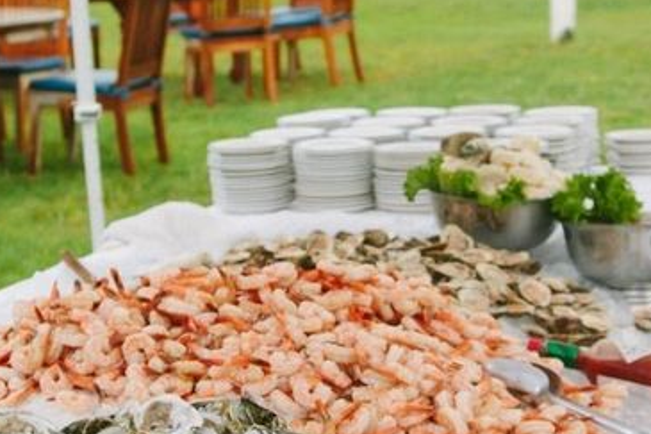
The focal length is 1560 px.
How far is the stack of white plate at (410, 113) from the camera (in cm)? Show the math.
Endpoints: (375, 113), (444, 115)
Real size ≈ 18.6 cm
Size in the image = sqrt((444 - 375)^2 + (115 - 113)^2) = 69 px
Depth = focal length * real size / size in the image = 1560 * 18.6 / 69 = 420.5 cm
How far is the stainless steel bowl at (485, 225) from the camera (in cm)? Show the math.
Endpoints: (436, 219), (555, 226)
Real size ≈ 23.6 cm
Size in the image = sqrt((555 - 436)^2 + (226 - 219)^2) = 119 px
Depth = focal length * real size / size in the image = 1560 * 23.6 / 119 = 309.4 cm
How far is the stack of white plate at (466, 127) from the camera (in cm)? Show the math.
Endpoints: (429, 127), (493, 125)
Real size ≈ 16.2 cm
Size in the image = sqrt((493 - 429)^2 + (127 - 125)^2) = 64 px
Depth = focal length * real size / size in the image = 1560 * 16.2 / 64 = 394.9 cm
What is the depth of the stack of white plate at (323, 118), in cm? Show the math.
Endpoints: (276, 121), (367, 117)
Real size ≈ 24.3 cm
Size in the image = sqrt((367 - 276)^2 + (121 - 117)^2) = 91 px
Depth = focal length * real size / size in the image = 1560 * 24.3 / 91 = 416.6 cm
